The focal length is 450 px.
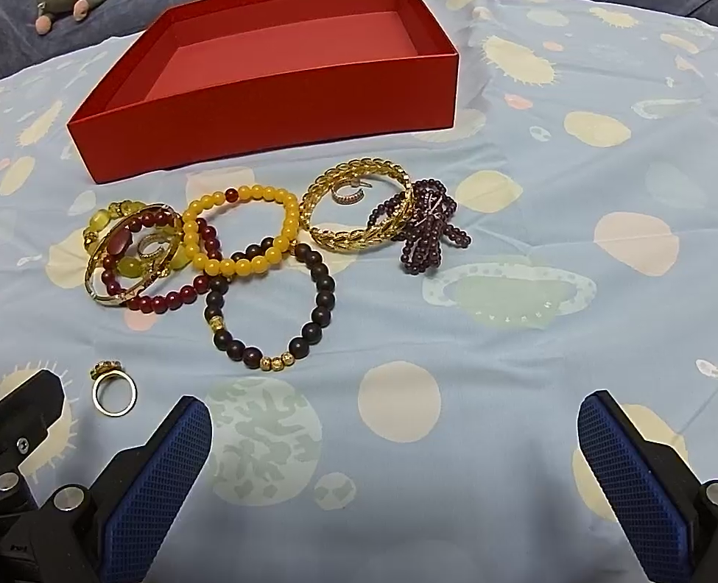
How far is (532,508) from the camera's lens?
0.13m

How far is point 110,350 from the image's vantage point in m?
0.19

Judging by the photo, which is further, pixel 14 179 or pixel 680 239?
pixel 14 179

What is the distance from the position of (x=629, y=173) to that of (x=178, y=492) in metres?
0.27

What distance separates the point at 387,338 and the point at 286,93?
14.9cm

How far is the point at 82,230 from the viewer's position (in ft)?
0.80

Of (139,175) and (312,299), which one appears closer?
(312,299)

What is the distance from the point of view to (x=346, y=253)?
0.685 ft

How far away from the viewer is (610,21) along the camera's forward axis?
1.265 feet

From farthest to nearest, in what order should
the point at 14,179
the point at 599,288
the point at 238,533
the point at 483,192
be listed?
the point at 14,179
the point at 483,192
the point at 599,288
the point at 238,533

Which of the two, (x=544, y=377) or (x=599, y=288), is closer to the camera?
(x=544, y=377)

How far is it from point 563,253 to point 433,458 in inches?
4.44

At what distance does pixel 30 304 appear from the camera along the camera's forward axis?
0.21m

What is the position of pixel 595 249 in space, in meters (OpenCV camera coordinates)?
(0.111, -0.019, 0.195)

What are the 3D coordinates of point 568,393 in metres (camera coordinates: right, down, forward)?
(0.077, 0.039, 0.155)

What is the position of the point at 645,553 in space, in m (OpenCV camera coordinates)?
(0.055, 0.053, 0.066)

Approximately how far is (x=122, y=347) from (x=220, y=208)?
9.2 cm

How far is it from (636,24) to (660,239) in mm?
374

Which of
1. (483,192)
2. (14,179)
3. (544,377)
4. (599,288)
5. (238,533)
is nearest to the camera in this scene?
(238,533)

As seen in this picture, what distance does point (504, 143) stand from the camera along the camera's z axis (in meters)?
0.25

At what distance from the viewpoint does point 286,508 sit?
14.3cm

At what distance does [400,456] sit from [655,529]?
0.313 feet

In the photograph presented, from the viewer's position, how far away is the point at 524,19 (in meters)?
0.39
